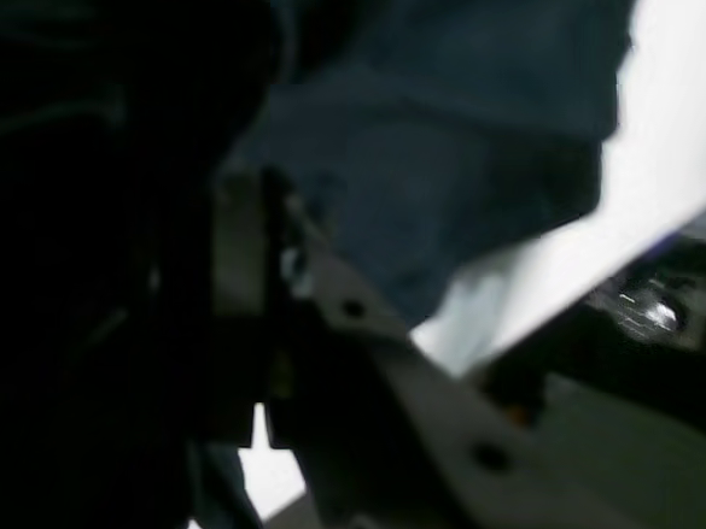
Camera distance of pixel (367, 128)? 18.7 cm, roughly.
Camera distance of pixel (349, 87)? 16.8 cm, roughly.
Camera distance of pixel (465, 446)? 6.9 cm, roughly.
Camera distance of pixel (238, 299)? 9.2 cm, roughly.
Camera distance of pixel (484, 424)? 7.3 cm, roughly.
